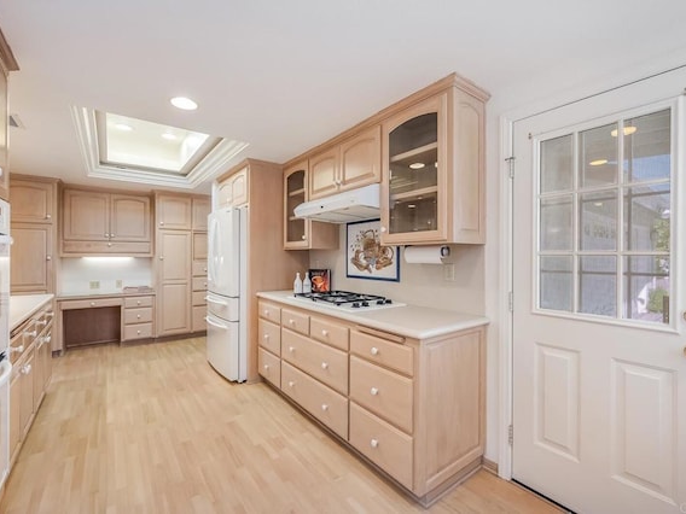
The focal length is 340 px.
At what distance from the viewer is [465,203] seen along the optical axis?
1.94m

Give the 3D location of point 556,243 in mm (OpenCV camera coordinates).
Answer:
(1128, -73, 1799)

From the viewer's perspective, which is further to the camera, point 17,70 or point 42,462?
point 42,462

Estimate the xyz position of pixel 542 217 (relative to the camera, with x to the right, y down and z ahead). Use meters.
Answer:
(1.08, -0.21, 1.84)

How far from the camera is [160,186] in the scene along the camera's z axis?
4572 mm

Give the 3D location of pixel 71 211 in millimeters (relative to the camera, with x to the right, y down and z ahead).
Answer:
(-3632, -604, 4500)

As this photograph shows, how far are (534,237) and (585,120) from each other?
2.01 feet

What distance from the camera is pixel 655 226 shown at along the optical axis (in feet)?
4.82

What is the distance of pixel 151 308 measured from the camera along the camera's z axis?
15.8ft

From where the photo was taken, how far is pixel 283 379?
293cm

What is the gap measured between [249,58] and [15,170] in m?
3.88

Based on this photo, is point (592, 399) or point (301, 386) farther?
point (301, 386)

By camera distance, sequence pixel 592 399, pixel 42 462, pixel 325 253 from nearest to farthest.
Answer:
pixel 592 399 < pixel 42 462 < pixel 325 253

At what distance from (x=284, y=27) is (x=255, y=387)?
2.97m

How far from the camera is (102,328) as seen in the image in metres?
4.86

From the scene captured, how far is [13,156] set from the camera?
3.26m

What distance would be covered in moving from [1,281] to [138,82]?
48.6 inches

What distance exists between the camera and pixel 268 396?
3088mm

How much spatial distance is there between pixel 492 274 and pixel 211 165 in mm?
3213

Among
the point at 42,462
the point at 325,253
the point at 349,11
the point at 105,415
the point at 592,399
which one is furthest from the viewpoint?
the point at 325,253

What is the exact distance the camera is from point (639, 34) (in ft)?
4.81

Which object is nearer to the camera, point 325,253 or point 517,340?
point 517,340

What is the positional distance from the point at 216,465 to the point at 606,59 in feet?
9.94
